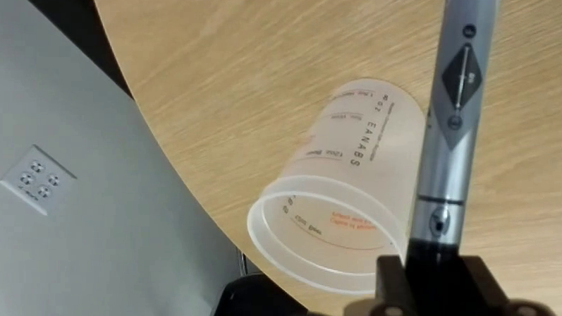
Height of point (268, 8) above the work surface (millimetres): 0
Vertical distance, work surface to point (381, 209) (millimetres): 104
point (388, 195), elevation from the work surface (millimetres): 92
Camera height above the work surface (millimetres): 268
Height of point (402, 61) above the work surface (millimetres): 0
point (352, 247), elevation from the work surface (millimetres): 82
